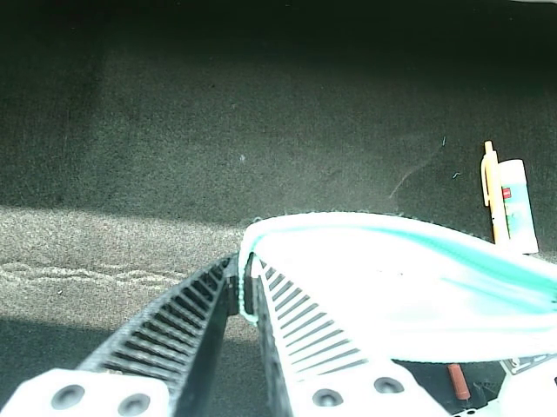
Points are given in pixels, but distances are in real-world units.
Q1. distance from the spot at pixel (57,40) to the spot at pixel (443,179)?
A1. roughly 0.300 metres

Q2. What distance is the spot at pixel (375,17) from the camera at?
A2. roughly 0.296 metres

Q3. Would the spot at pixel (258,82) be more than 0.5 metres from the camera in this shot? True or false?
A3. false

